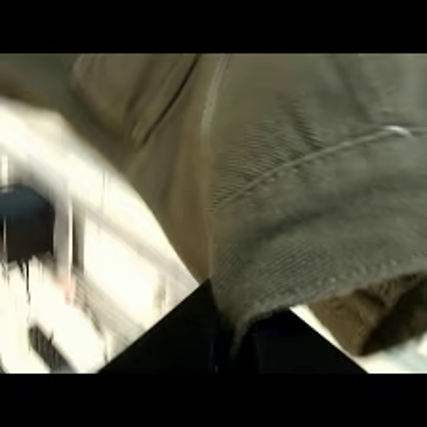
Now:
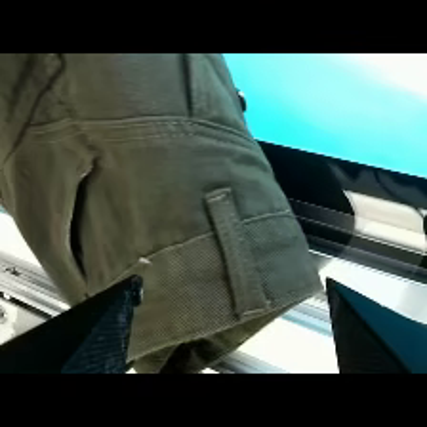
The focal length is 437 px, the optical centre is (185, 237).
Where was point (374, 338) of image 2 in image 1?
on the gripper
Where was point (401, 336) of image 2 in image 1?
on the gripper
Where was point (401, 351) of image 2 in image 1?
on the gripper
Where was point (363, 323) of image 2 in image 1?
on the gripper
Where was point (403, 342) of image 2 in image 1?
on the gripper
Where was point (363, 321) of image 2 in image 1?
on the gripper
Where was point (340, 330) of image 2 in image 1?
on the gripper
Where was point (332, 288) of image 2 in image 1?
on the gripper
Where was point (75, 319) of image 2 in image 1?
on the gripper
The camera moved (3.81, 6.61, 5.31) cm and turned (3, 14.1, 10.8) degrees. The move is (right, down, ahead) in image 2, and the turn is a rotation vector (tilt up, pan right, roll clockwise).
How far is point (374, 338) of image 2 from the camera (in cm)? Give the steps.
Match in image 1: it moves with the camera, so can't triangulate
Depth by eye: about 12.4 cm
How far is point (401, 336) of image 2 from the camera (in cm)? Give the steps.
Match in image 1: it moves with the camera, so can't triangulate
Depth by eye: about 11.6 cm
